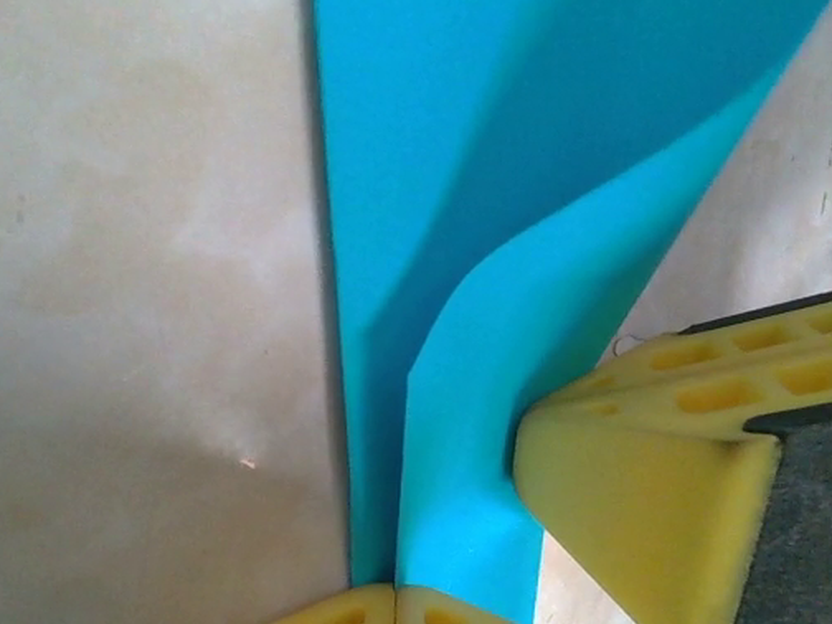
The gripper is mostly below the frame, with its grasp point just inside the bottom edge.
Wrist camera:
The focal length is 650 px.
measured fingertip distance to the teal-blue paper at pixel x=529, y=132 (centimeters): 7.1
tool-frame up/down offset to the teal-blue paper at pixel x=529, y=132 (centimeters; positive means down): -6.4
